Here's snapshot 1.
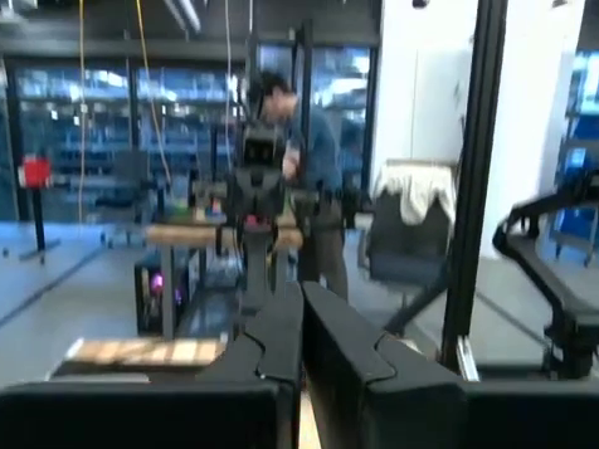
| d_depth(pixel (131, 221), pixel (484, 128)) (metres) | 3.86 |
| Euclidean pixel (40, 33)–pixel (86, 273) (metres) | 2.71 |
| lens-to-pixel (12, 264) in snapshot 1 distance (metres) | 3.76 |
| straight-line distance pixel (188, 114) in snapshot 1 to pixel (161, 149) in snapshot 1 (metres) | 0.51 |
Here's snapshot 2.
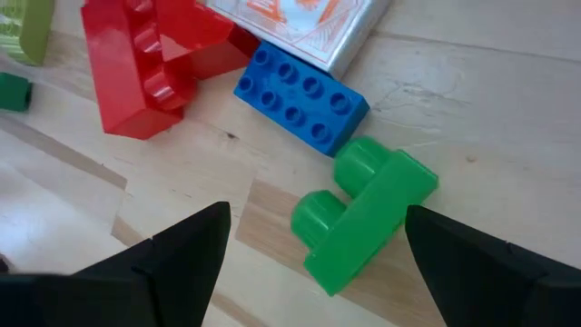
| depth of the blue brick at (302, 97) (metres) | 0.14 |
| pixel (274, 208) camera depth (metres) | 0.17 |
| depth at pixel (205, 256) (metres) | 0.08 |
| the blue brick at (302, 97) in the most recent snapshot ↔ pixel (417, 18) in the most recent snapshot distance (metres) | 0.07 |
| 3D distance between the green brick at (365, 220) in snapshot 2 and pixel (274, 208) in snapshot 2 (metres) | 0.06 |
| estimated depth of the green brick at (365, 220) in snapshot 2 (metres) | 0.12 |
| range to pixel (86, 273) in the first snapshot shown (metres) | 3.60 |
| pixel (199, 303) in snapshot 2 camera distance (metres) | 0.08 |
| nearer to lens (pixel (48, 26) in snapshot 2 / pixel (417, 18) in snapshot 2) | pixel (417, 18) in snapshot 2 |
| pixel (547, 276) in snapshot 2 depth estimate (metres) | 0.06 |
